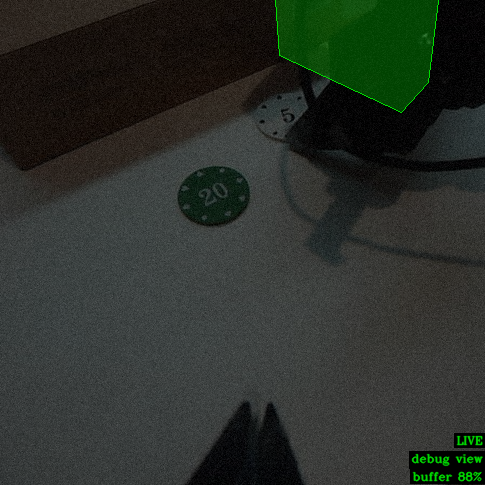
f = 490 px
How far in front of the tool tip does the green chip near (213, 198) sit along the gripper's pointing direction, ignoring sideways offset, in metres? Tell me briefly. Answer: 0.170 m in the pointing direction.
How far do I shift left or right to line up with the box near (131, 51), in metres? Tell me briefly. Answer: That's 0.083 m left.
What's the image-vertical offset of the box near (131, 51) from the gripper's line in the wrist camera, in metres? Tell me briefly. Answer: 0.034 m up in the tool frame.
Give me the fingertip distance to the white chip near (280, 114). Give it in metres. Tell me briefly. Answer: Looks like 0.227 m.
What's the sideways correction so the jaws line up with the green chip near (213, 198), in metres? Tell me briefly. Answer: Maybe 0.040 m left.
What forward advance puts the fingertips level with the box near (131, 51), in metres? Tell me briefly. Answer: Roughly 0.206 m.
